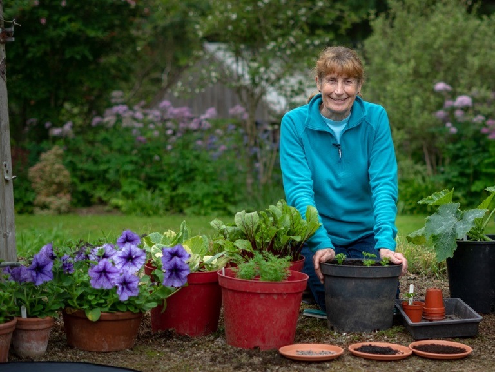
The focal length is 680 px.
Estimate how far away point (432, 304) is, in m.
3.223
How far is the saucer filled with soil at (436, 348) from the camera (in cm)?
284.2
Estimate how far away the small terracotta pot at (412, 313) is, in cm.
314.8
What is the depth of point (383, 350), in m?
2.791
